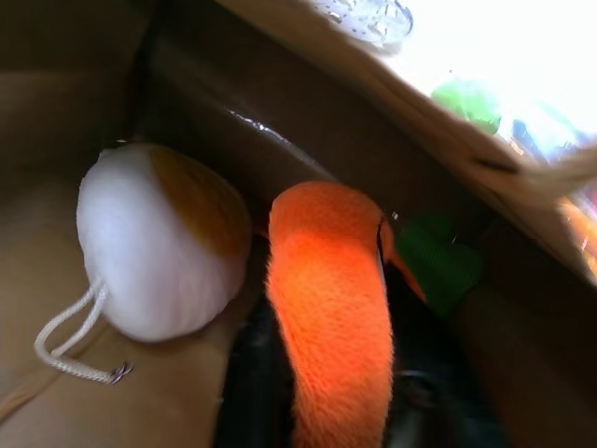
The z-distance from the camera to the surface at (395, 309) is 6.4 centimetres.
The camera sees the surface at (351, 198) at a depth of 8.0 centimetres.
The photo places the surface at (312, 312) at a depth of 6.0 centimetres.
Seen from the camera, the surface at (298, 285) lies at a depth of 6.3 centimetres.
